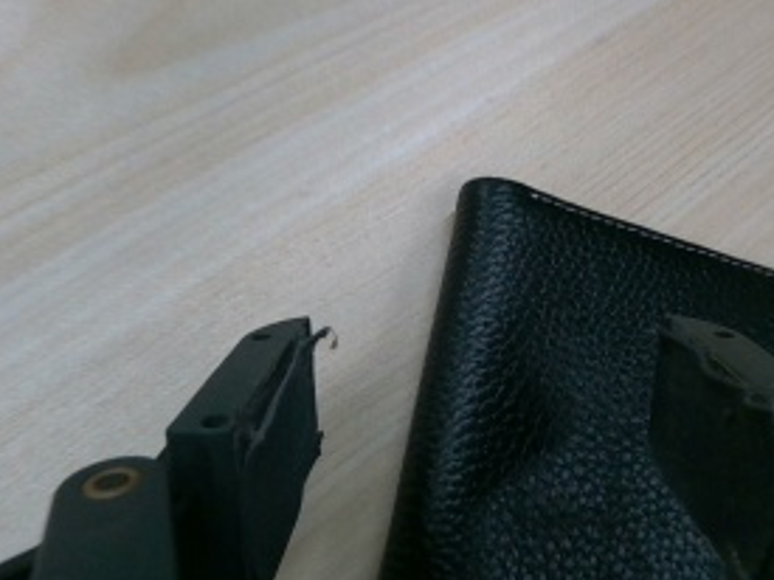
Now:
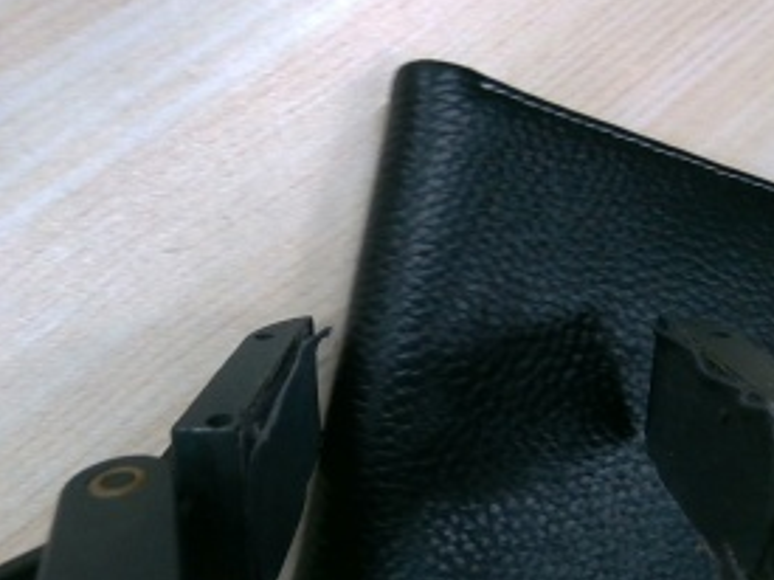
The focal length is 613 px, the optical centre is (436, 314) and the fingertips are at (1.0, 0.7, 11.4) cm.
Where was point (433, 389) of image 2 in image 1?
[495, 435]
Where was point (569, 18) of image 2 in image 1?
[599, 146]
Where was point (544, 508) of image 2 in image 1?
[594, 549]
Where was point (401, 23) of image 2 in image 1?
[464, 153]
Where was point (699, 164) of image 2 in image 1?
[715, 257]
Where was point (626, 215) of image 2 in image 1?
[654, 297]
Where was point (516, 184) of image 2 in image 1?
[560, 271]
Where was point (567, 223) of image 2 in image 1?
[604, 303]
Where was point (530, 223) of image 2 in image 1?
[573, 302]
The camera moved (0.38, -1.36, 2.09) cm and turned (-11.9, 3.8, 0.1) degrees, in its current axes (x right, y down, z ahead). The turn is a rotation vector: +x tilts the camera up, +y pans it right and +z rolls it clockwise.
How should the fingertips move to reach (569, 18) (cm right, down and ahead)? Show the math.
In image 1: (599, 146)
Lens distortion: small, but the shift is too small to rely on once the turn is undone
Estimated depth ≈ 12.9 cm
Right of the camera = (x − centre x) × depth ÷ focal length = (569 − 436) × 12.9 ÷ 613 = 2.8 cm
Down from the camera = (y − centre y) × depth ÷ focal length = (18 − 314) × 12.9 ÷ 613 = -6.2 cm
Offset = (right, down, depth) − fingertips = (2.8, -6.2, 12.9) − (1.0, 0.7, 11.4) = (1.8, -6.9, 1.5) cm
Would the fingertips close on that exact spot? no
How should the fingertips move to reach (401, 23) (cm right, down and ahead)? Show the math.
In image 1: (464, 153)
Lens distortion: small
With the camera's turn undone = (464, 153) rotated by (11.9, -3.8, -0.1) degrees = (423, 7)
Disparity in x = 423 − 401 = 22 px
Pixels from centre = 423 − 436 = -13 px
Depth = (focal length × move right − pixels from centre × move ahead) ÷ disparity = (613 × 0.38 − (-13) × 2.09) ÷ 22 = (232.94 − (-27.17)) ÷ 22 = 260.11 ÷ 22 = 11.8 cm
Right of the camera = (x − centre x) × depth ÷ focal length = (401 − 436) × 11.8 ÷ 613 = -0.7 cm
Down from the camera = (y − centre y) × depth ÷ focal length = (23 − 314) × 11.8 ÷ 613 = -5.6 cm
Offset = (right, down, depth) − fingertips = (-0.7, -5.6, 11.8) − (1.0, 0.7, 11.4) = (-1.7, -6.3, 0.4) cm
Would the fingertips close on that exact spot? no
